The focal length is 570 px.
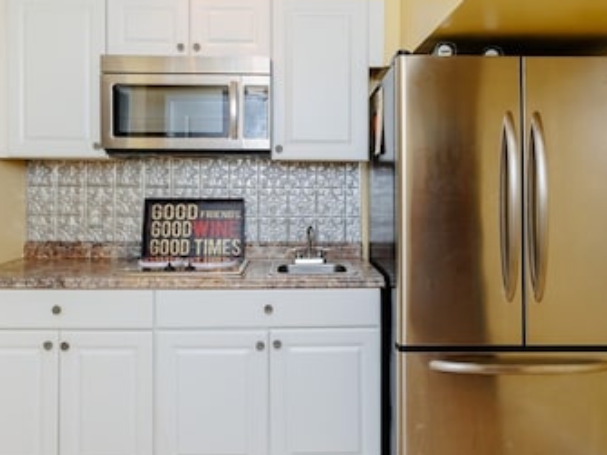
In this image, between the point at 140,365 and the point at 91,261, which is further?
the point at 91,261

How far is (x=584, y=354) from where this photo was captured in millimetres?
2149

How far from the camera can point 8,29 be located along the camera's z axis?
2.57 metres

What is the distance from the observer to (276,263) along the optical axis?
114 inches

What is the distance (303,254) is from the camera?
117 inches

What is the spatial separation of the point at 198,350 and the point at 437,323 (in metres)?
0.96

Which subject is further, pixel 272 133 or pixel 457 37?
pixel 272 133

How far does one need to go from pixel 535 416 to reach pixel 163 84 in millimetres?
2040

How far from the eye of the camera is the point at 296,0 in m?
2.70

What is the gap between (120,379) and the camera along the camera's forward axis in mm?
2305

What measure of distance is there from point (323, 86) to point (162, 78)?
2.50ft

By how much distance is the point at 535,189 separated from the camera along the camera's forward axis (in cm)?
208

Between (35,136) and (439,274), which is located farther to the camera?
(35,136)

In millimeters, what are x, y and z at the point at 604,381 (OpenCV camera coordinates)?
(1059, 545, 2151)

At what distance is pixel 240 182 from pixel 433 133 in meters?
1.24

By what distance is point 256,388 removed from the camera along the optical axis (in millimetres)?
2370

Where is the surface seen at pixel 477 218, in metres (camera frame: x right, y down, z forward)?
(0.61, -0.03, 2.08)

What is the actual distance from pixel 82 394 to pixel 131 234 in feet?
3.08

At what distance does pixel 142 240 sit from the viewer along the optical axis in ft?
9.69

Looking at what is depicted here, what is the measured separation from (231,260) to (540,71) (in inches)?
64.0

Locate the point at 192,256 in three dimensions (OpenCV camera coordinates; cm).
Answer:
(-58, 15, 294)
